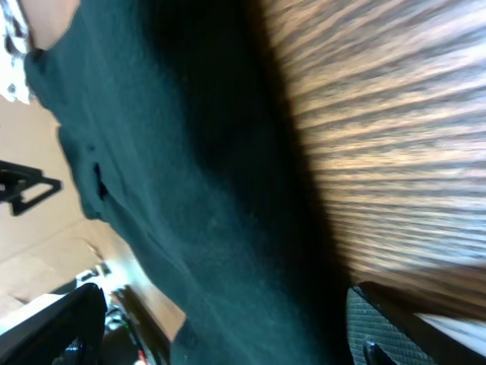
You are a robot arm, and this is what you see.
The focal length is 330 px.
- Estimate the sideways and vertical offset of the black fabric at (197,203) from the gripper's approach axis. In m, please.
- left 0.008 m, up 0.024 m
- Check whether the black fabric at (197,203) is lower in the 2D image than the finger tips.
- no
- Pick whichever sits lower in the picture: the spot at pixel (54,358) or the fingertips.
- the spot at pixel (54,358)
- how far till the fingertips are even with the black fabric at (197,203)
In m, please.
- 0.016 m
